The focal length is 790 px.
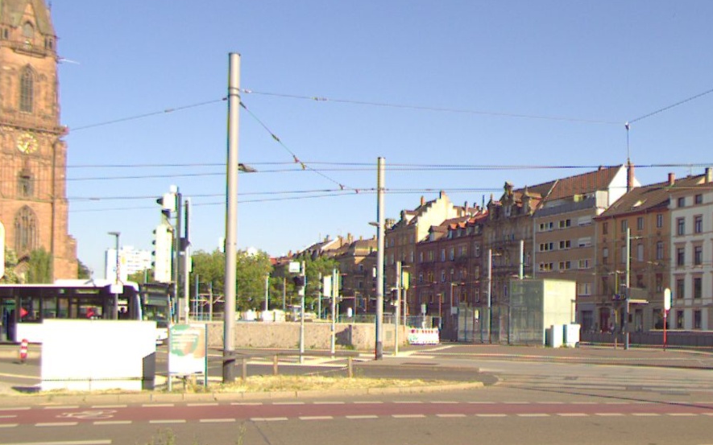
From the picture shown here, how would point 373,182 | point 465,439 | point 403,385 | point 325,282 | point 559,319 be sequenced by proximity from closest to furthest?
point 465,439 < point 403,385 < point 373,182 < point 325,282 < point 559,319

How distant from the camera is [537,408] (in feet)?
40.6

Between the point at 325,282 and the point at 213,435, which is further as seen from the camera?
the point at 325,282

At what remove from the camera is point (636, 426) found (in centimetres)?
1044

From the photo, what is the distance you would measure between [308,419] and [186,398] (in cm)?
309

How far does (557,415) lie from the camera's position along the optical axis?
37.5 ft

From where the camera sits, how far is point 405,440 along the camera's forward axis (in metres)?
9.09

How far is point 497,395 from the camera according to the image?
47.0 feet

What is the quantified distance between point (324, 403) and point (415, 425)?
2.51 m

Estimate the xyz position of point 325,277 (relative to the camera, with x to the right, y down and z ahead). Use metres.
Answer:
(-1.18, 2.09, 31.29)

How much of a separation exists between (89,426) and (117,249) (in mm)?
24491

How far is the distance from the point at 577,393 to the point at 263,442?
8.11m

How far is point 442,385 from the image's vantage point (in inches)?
642

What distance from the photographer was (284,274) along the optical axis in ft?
92.6

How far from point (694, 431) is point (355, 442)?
4.71 meters

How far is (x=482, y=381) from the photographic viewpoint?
689 inches

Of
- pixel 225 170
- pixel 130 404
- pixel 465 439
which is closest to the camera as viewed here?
pixel 465 439

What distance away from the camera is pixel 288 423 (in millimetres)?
10368

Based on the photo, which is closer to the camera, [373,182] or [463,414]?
[463,414]

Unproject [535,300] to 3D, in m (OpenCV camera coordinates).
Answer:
(11.47, 4.77, 49.65)

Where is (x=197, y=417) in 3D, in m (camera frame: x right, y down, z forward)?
(-2.16, 2.58, 11.01)

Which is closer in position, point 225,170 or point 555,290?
point 225,170

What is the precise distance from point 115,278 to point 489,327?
37.0 metres
